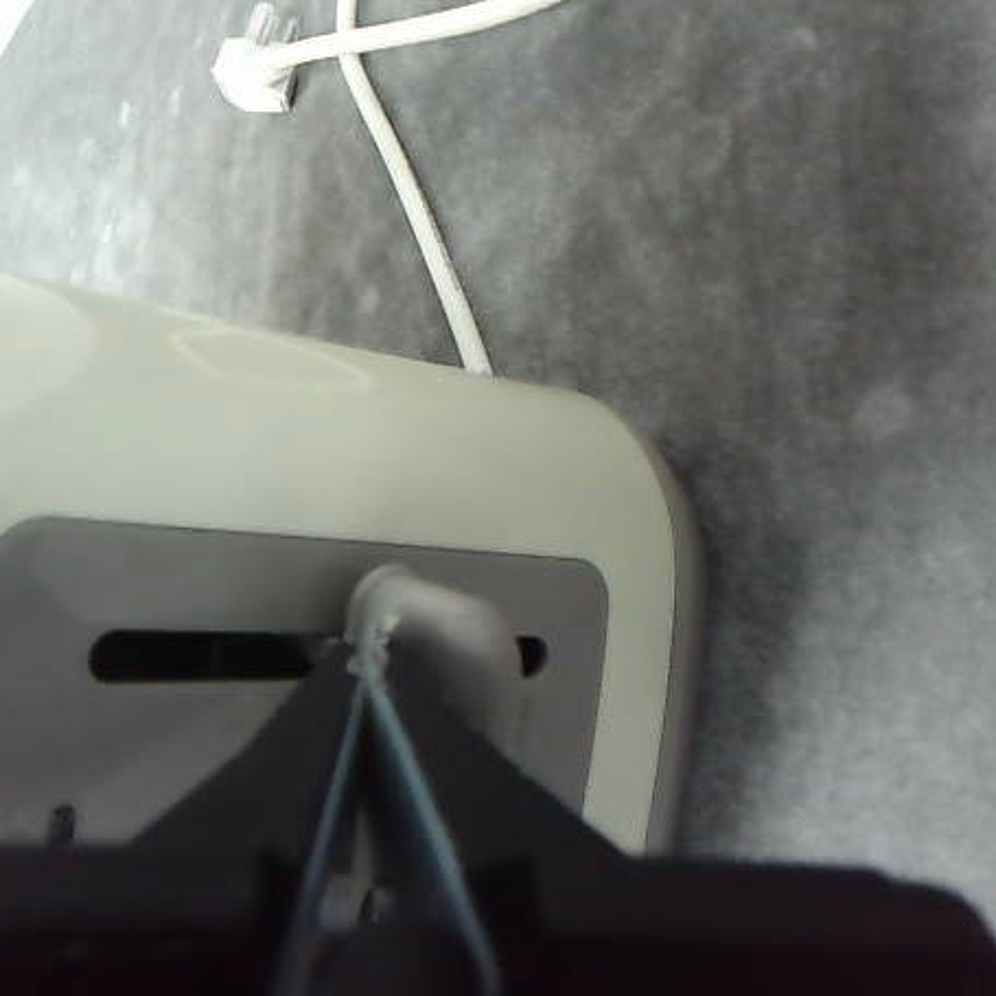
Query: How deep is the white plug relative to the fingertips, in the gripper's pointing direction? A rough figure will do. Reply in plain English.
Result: Projected onto the approach axis, the distance from the fingertips to the white plug comes to 32 cm.
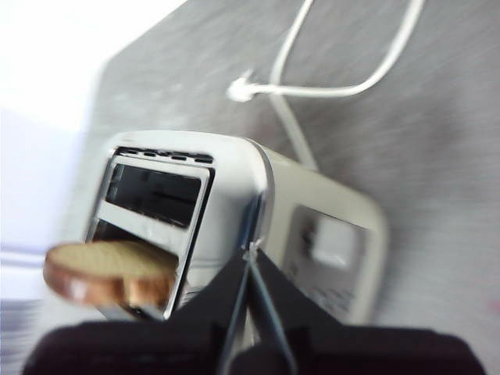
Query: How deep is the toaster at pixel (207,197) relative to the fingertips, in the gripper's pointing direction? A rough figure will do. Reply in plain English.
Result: Projected onto the approach axis, the distance from the fingertips to the toaster comes to 10 cm.
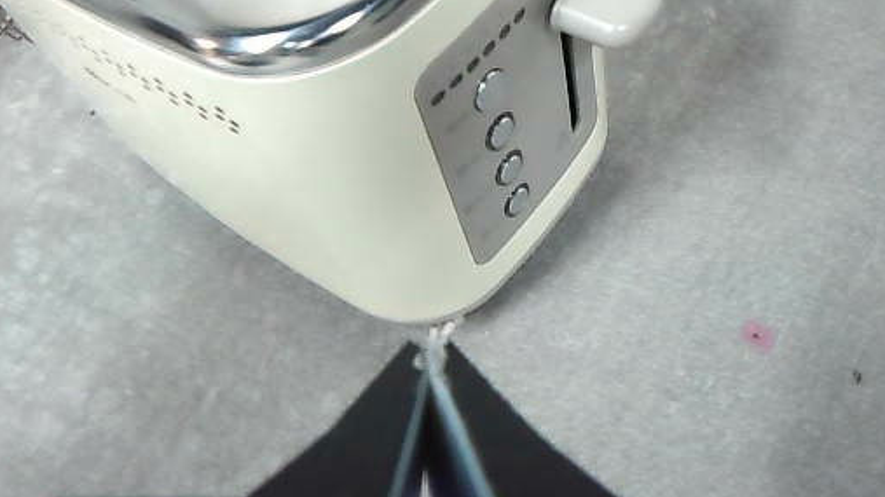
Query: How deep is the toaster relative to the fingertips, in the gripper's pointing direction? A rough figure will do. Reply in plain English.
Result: Projected onto the approach axis, the distance from the fingertips to the toaster comes to 9 cm.
